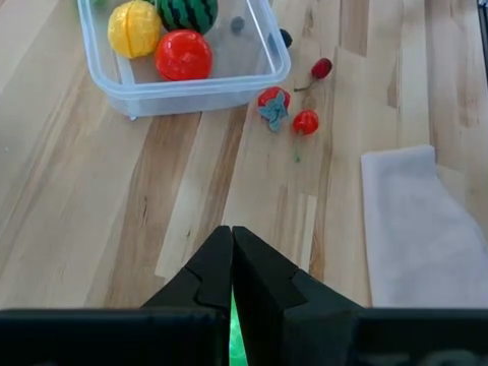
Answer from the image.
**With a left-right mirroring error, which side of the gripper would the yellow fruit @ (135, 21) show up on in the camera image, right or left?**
right

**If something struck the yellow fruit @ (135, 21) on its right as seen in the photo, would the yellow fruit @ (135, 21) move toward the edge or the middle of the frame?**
the edge

